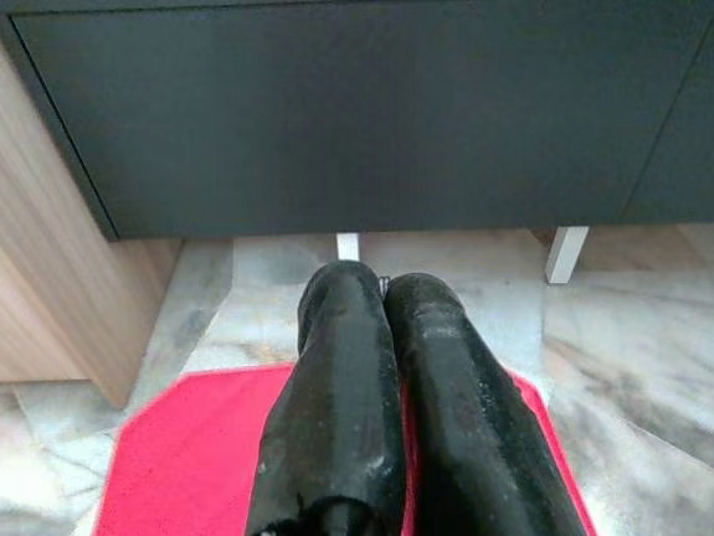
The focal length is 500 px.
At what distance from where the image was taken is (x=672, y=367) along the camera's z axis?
820 mm

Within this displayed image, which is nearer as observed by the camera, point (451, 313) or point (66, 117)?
point (451, 313)

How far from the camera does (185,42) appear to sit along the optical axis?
1.783ft

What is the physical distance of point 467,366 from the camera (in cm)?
6.5

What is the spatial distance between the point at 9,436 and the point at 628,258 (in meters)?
1.128

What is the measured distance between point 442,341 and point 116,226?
753 mm

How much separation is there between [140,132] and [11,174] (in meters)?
0.147

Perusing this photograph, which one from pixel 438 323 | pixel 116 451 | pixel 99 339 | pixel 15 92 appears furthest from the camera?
pixel 99 339

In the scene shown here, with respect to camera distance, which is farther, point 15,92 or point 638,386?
point 638,386

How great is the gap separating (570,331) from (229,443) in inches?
28.98

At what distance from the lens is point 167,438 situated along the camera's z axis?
0.292 metres

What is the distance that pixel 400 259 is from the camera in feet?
3.297

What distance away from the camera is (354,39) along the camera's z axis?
546 millimetres

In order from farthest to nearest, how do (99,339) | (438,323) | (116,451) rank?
1. (99,339)
2. (116,451)
3. (438,323)

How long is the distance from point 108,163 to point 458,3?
1.535 feet

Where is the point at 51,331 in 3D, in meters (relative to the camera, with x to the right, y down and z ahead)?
(-0.395, 0.082, 0.644)

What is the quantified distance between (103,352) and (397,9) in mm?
607

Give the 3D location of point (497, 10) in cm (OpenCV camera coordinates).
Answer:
(14.8, -27.2, 52.8)

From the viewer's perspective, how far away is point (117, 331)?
2.520ft

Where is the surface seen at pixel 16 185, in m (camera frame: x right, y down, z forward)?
(-0.383, -0.093, 0.563)

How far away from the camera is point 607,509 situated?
26.54 inches

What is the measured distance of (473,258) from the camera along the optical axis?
100.1 centimetres

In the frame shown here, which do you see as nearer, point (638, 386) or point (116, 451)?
point (116, 451)
